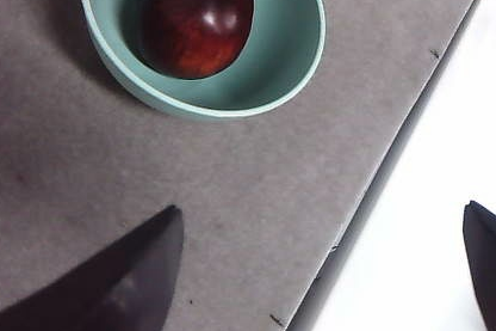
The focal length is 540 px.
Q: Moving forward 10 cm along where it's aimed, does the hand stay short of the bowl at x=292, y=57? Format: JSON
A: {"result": true}
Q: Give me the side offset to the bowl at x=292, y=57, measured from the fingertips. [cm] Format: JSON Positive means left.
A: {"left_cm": 2}
